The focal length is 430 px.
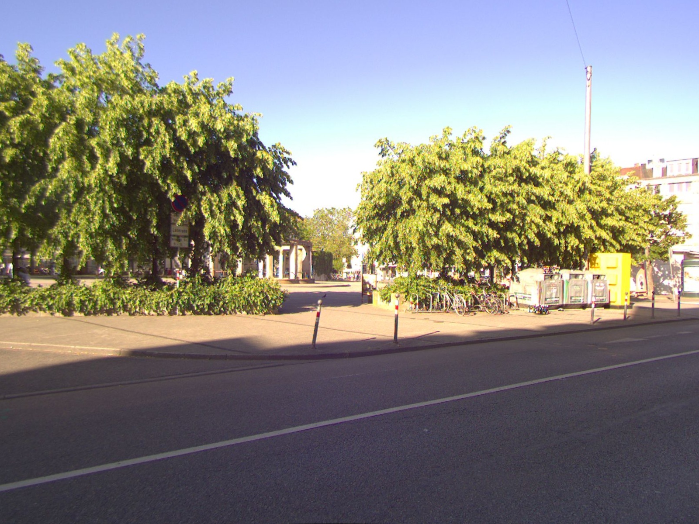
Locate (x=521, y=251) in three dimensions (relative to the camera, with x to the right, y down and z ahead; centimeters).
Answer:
(748, -44, 1898)

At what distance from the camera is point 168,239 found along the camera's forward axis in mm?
13146

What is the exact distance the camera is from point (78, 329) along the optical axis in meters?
9.83

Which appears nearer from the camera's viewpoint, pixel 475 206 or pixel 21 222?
pixel 21 222

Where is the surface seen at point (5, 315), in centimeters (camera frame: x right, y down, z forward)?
(-938, 141, 1143)

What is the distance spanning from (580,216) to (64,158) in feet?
63.0

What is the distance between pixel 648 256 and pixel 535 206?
27088 millimetres

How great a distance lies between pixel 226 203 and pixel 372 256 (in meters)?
6.95

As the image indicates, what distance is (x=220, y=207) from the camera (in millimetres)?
12974

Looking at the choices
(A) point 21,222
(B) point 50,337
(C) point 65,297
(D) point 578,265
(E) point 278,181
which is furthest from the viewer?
(D) point 578,265

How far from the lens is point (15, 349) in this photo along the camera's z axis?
7842 millimetres

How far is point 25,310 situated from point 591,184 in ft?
71.7

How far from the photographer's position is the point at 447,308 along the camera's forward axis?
53.2 feet

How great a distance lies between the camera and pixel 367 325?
11667 millimetres

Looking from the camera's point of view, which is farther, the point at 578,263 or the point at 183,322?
the point at 578,263

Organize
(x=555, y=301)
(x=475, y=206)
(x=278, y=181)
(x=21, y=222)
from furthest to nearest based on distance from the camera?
(x=555, y=301) → (x=475, y=206) → (x=278, y=181) → (x=21, y=222)

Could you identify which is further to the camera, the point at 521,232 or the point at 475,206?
the point at 521,232

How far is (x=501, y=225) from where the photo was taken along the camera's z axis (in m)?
18.0

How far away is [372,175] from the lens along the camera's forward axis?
57.1 ft

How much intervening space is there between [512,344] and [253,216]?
865 cm

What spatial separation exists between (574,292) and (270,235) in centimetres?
1274

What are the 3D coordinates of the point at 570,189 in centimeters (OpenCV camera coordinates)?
(1002, -315, 1984)

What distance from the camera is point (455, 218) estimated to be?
647 inches
